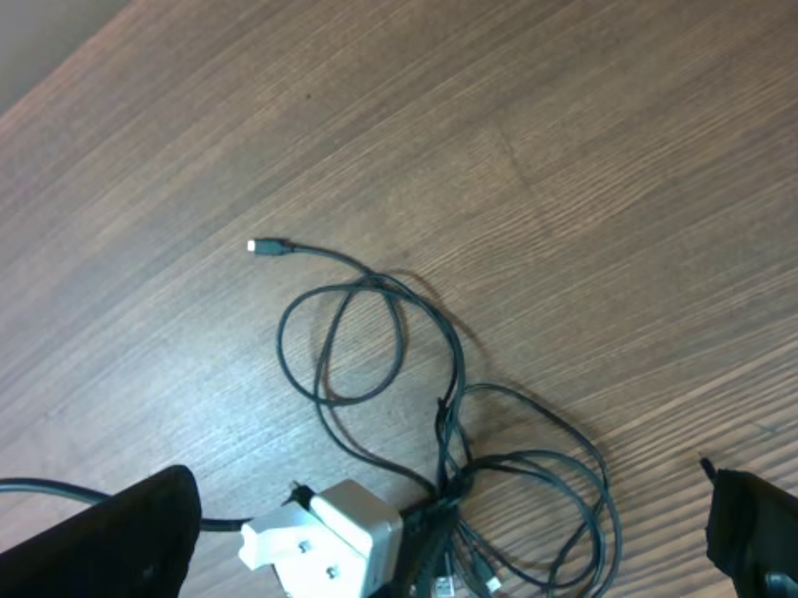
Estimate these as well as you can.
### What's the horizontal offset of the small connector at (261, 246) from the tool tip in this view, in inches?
From here, 6.1 inches left.

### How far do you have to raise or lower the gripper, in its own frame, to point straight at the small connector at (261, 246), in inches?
Go 2.5 inches down.

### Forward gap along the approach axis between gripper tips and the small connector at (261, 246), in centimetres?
31.8 centimetres from the fingertips.

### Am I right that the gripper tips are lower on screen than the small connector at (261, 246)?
Yes.

